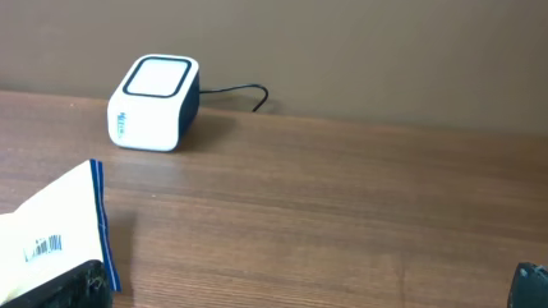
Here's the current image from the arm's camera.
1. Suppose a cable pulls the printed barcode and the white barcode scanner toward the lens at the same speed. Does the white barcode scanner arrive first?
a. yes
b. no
b
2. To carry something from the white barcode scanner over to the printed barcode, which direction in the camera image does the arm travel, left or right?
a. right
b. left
b
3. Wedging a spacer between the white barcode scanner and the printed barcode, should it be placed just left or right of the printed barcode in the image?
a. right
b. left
a
